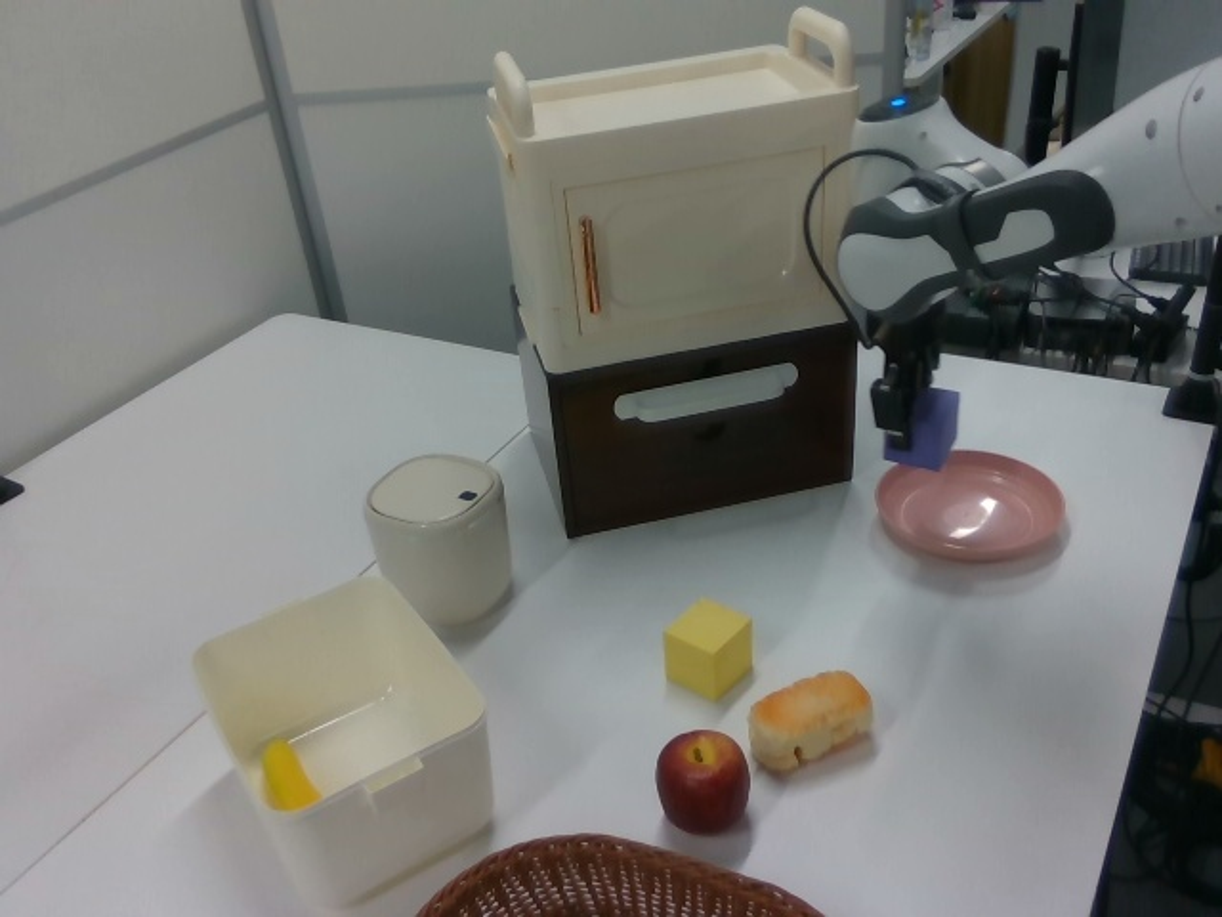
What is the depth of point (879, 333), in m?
1.116
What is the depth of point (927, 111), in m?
0.973
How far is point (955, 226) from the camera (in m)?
0.851
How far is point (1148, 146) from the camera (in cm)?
74.0
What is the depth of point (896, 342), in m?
1.110
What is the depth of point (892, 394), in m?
1.111
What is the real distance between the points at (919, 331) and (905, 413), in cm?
9.4
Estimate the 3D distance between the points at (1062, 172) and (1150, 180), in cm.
5.6
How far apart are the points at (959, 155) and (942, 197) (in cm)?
5.6
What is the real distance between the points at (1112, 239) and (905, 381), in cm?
37.3
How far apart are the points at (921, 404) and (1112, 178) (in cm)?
48.1
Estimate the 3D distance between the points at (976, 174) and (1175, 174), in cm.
22.5
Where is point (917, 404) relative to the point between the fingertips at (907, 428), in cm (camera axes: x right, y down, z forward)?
1.2, -2.6, 0.9
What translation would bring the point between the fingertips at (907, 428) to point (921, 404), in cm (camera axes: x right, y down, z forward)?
1.6, -2.6, 0.6
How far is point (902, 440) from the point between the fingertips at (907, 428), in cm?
4.2
